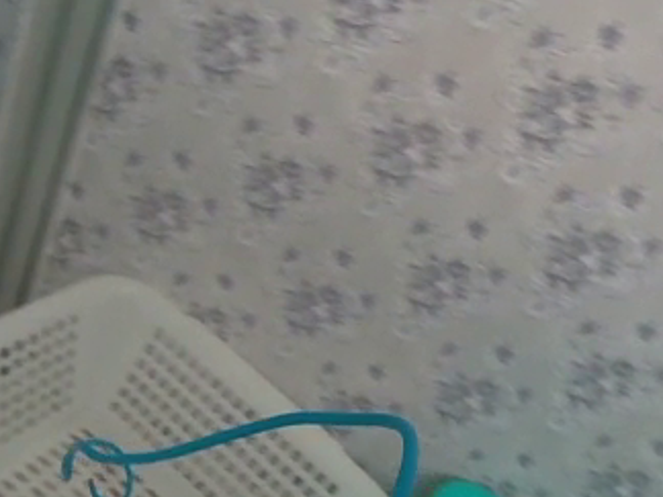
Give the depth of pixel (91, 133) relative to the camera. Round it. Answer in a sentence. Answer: From where the picture was taken, pixel (91, 133) is about 51cm away.
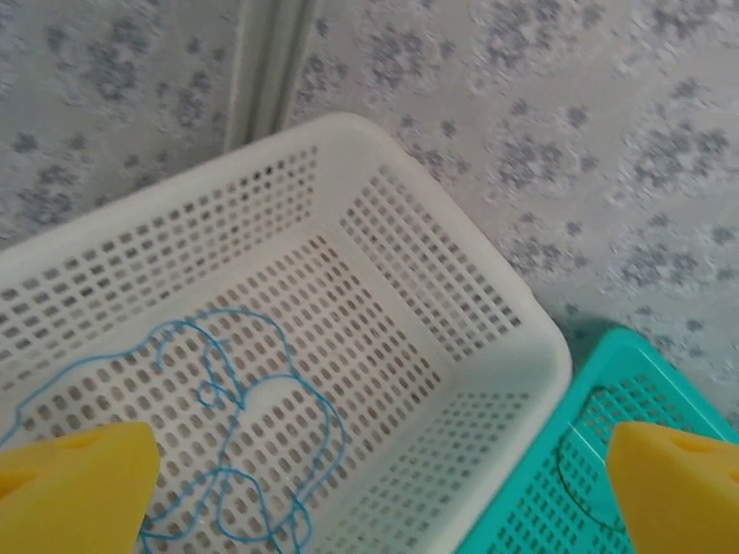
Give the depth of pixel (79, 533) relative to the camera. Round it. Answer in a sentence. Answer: From where the picture was taken, pixel (79, 533) is about 7cm away.
